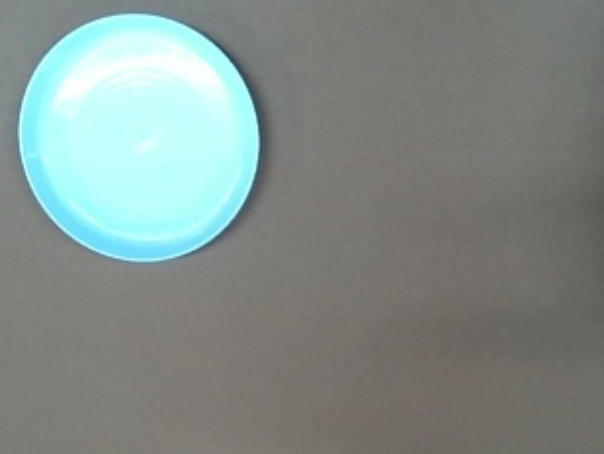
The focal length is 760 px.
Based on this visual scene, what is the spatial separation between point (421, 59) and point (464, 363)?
0.791 ft

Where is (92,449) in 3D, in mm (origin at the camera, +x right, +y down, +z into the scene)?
(-180, 191, 638)

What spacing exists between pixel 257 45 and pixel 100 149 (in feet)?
0.47

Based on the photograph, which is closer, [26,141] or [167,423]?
[26,141]

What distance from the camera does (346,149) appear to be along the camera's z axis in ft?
1.94

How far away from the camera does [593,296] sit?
0.60 metres

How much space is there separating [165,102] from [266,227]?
12.3cm

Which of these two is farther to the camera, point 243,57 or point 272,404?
point 272,404

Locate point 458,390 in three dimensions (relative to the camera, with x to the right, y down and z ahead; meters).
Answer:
(0.129, 0.134, 0.614)

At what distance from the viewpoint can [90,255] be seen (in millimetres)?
614

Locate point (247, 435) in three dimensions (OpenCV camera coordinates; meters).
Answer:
(-0.046, 0.176, 0.629)

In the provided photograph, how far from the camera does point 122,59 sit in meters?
0.58

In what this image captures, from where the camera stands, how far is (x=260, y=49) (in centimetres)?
58.5

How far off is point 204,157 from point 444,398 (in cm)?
27.5

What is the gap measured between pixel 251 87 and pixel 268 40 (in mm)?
37

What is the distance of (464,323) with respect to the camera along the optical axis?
0.61 m

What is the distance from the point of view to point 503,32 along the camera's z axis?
0.57 metres

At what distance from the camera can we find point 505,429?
61.7 centimetres

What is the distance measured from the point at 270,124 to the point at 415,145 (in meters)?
0.11

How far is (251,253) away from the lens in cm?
60.7
